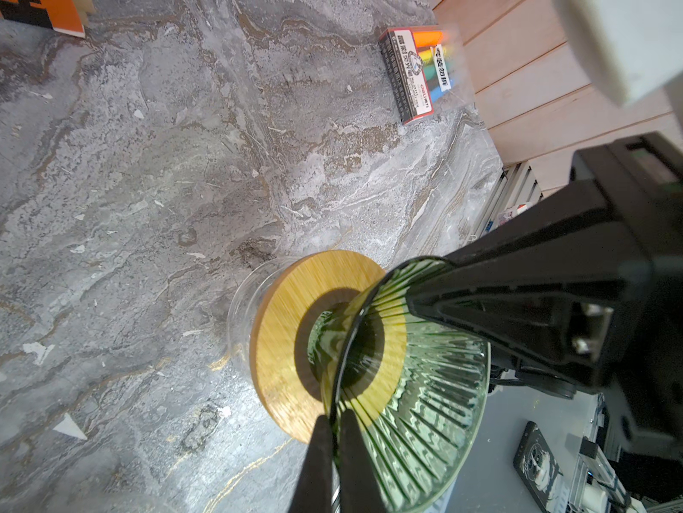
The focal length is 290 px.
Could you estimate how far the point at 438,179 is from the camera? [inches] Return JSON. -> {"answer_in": 15.2}
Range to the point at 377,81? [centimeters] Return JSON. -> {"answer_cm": 33.2}
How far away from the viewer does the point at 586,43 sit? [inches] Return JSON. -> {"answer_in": 2.6}
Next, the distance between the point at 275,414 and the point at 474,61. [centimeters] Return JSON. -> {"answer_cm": 54.7}
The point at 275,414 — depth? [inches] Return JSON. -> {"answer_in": 5.4}
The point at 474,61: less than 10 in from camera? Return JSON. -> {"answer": false}
